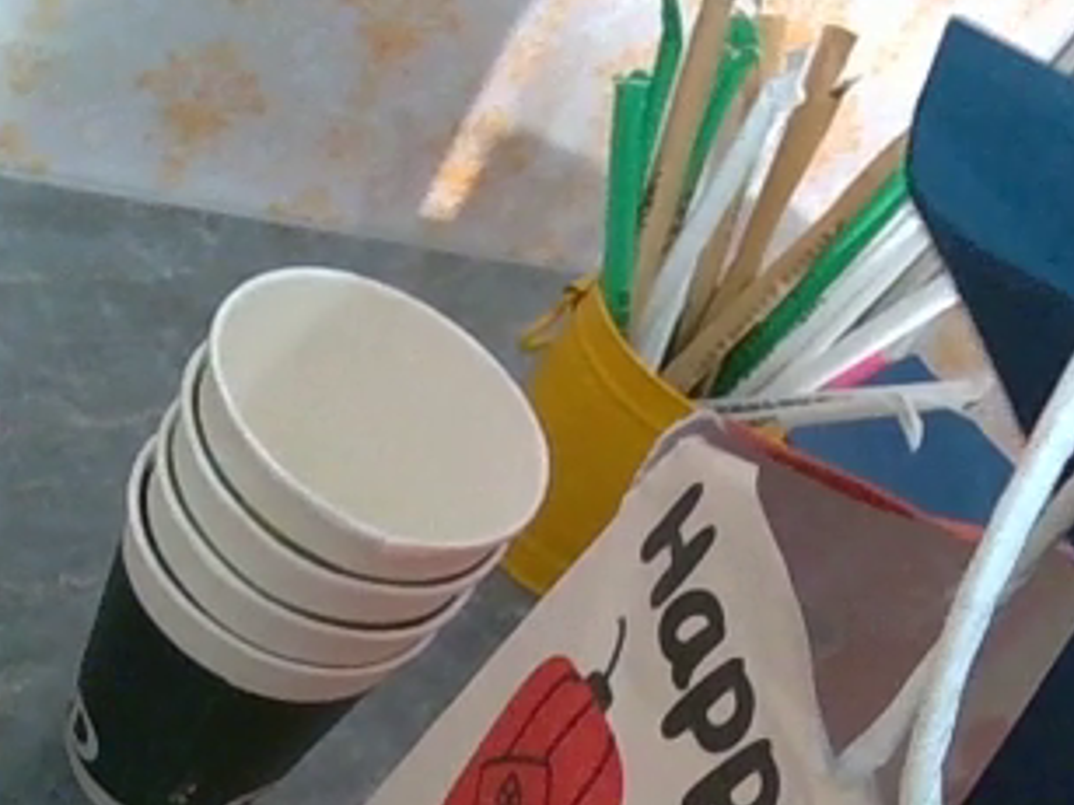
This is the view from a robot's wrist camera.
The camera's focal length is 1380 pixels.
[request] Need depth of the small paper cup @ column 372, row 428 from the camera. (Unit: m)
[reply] 0.327 m
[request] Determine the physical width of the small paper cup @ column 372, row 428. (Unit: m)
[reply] 0.083 m
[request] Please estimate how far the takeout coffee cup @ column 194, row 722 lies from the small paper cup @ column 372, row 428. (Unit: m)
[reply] 0.094 m
